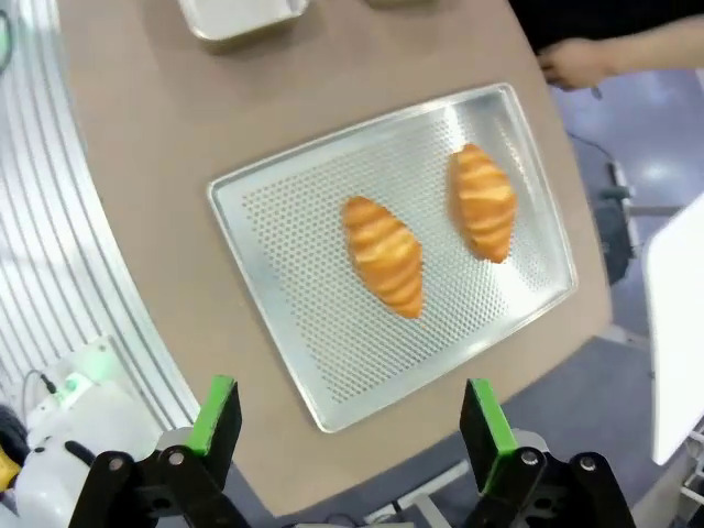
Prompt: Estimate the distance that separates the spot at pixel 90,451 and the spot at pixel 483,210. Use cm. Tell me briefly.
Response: Roughly 52.9 centimeters.

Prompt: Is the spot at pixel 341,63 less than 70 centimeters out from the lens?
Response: Yes.

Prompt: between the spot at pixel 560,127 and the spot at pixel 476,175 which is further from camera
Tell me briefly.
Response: The farther one is the spot at pixel 560,127.

